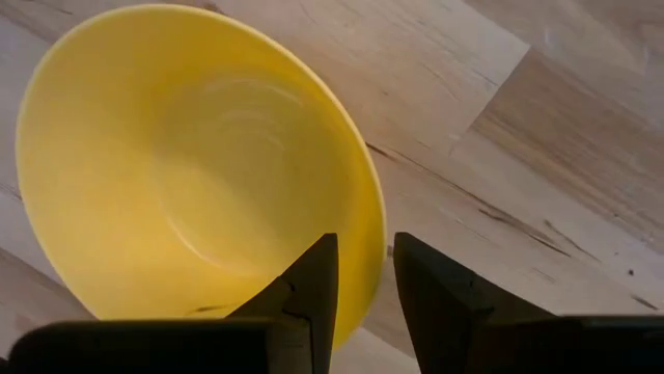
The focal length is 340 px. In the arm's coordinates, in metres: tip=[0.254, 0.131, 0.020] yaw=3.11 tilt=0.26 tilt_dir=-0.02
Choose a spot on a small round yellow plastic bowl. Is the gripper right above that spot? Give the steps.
Small round yellow plastic bowl: pixel (194, 161)
Spot straight below the gripper: (387, 202)
Gap right in the picture ~ -0.082 m
Gap up in the picture ~ 0.016 m
Picture right, in the arm's axes = (cos(yaw), sin(yaw)) = (cos(3.11), sin(3.11)) = (-1.000, 0.032)
Picture up, in the arm's axes = (-sin(yaw), cos(yaw)) = (-0.032, -1.000)
Move = gap right * picture right + gap up * picture up = -0.082 * (-1.000, 0.032) + 0.016 * (-0.032, -1.000) = (0.081, -0.019) m
Target = tip + move = (0.254, 0.131) + (0.081, -0.019) = (0.335, 0.112) m
Length of the move = sqrt(0.081**2 + (-0.019)**2) = 0.083 m
Lined up (within 0.02 m)? 0.083 >= 0.02, so no
